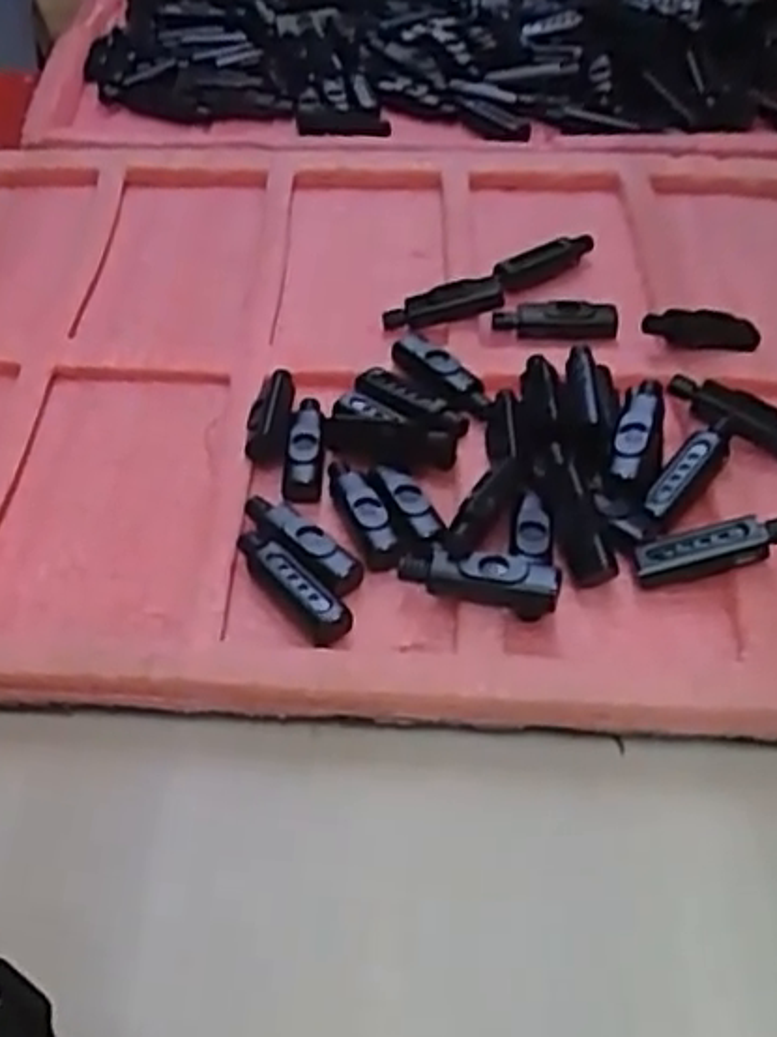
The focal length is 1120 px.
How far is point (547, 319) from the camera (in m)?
0.51
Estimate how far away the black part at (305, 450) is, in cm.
45.6
